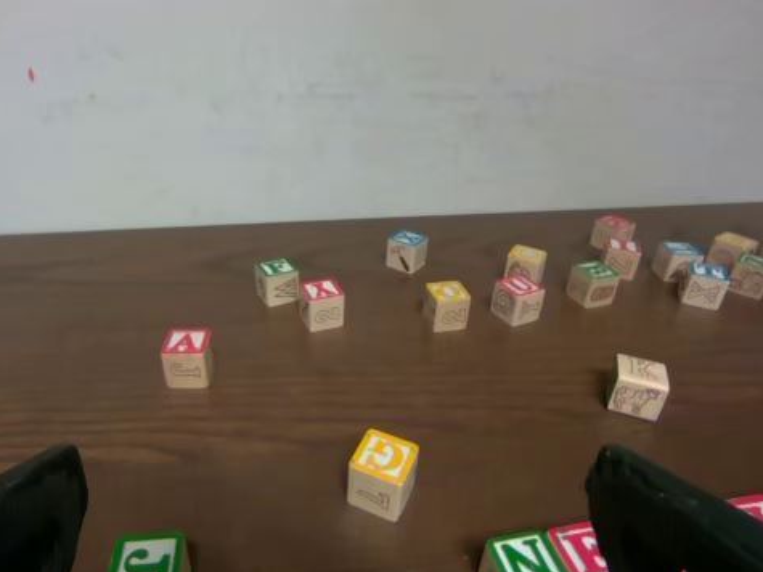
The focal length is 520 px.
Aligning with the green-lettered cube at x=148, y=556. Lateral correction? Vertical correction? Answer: left 80 mm, then down 133 mm
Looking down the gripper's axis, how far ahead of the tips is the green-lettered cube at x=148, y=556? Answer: 81 mm
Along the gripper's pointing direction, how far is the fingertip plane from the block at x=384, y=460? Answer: 138 mm
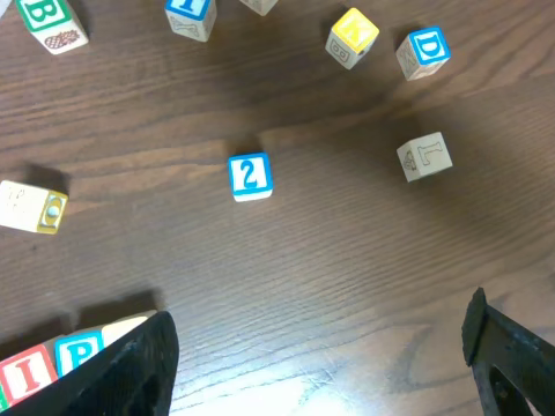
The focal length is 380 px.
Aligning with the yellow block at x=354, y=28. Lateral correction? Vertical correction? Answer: right 30 mm, then up 77 mm
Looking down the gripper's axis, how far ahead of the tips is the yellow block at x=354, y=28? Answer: 266 mm
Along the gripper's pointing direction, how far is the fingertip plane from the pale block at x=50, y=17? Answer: 226 mm
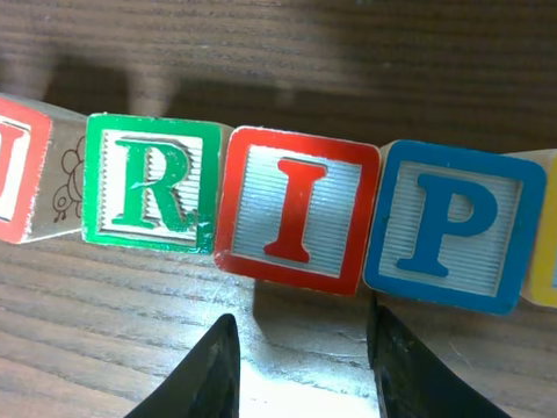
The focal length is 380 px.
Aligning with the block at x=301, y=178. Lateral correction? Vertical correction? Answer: right 1 mm, then up 45 mm
